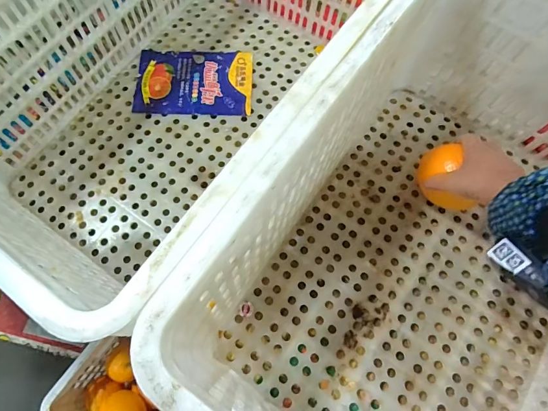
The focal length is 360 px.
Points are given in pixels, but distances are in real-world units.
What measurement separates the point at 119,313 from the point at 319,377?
13.79 inches

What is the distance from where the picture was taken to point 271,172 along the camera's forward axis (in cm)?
26.9

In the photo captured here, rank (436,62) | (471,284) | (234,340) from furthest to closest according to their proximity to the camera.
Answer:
(436,62) > (471,284) > (234,340)

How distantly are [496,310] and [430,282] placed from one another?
96 mm

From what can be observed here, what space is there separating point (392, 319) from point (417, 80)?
1.377 ft

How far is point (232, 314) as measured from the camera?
20.10 inches

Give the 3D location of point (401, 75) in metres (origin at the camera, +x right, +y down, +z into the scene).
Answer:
(0.225, -0.231, 0.663)

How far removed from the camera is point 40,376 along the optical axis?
1078 millimetres

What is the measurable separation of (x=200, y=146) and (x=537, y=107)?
1.759ft

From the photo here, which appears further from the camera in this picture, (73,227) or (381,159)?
(381,159)

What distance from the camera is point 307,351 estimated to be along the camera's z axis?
0.504 m

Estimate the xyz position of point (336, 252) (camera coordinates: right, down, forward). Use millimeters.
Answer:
(94, 72, 563)

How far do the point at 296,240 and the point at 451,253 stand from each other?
0.238 metres

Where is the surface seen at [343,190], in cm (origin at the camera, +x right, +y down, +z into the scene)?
(11.1, -2.4, 60.1)

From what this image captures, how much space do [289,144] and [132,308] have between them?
0.531ft

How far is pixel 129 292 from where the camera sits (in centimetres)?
23.1

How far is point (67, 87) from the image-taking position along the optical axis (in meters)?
0.571

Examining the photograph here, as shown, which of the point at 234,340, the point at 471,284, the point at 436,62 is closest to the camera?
the point at 234,340

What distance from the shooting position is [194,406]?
20.8 cm

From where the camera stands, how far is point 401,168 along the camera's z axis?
62.7 cm

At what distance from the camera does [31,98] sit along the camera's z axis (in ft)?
1.707

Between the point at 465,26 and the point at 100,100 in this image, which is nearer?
the point at 465,26

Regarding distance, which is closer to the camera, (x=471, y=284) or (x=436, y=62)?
(x=471, y=284)
